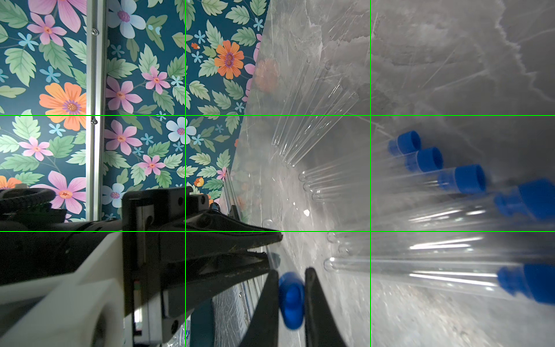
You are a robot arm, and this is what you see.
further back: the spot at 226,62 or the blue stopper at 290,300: the spot at 226,62
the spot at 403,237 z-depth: 148 millimetres
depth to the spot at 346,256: 193 millimetres
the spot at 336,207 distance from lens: 214 millimetres
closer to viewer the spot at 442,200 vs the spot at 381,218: the spot at 442,200
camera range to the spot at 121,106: 582 millimetres
